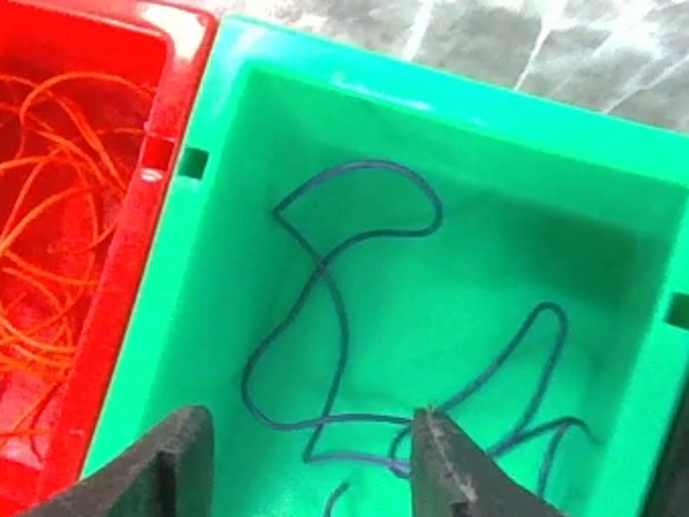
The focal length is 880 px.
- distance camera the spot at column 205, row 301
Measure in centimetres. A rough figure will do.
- 22 centimetres
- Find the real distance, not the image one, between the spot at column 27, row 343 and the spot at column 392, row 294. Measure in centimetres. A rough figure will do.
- 12 centimetres
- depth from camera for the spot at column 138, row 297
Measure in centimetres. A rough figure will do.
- 20 centimetres
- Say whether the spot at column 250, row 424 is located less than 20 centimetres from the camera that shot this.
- nope
